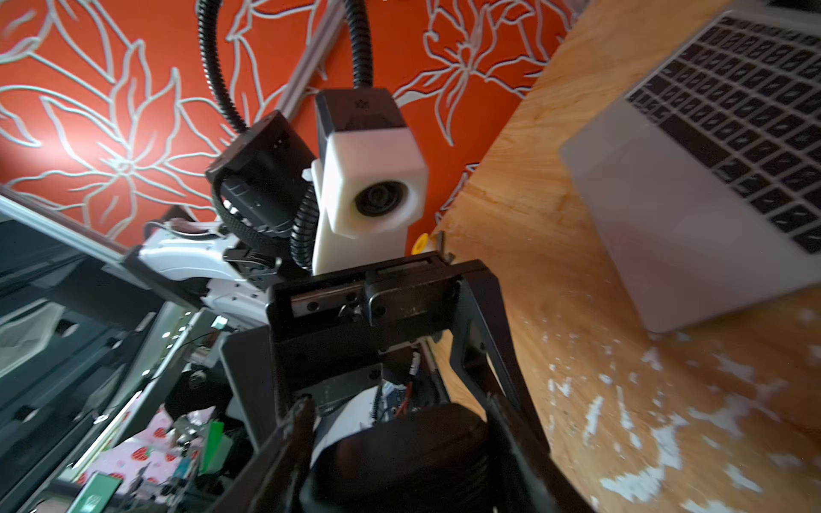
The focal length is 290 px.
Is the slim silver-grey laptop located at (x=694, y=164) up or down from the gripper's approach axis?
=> Move up.
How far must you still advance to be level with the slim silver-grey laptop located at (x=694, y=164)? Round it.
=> The slim silver-grey laptop located at (x=694, y=164): 20 centimetres.
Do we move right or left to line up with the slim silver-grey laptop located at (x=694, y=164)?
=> Right, no doubt.
